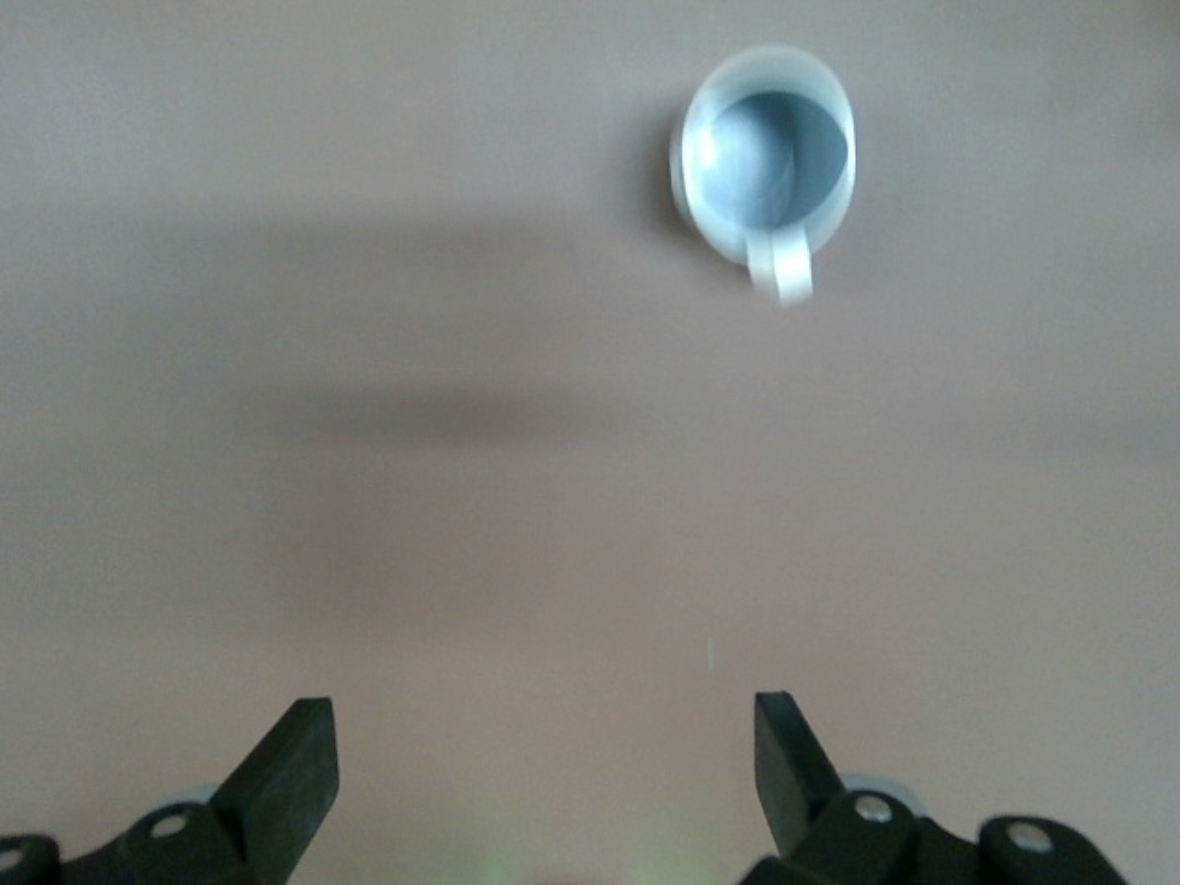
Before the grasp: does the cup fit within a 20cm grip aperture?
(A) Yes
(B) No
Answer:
(A)
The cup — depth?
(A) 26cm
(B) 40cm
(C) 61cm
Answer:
(B)
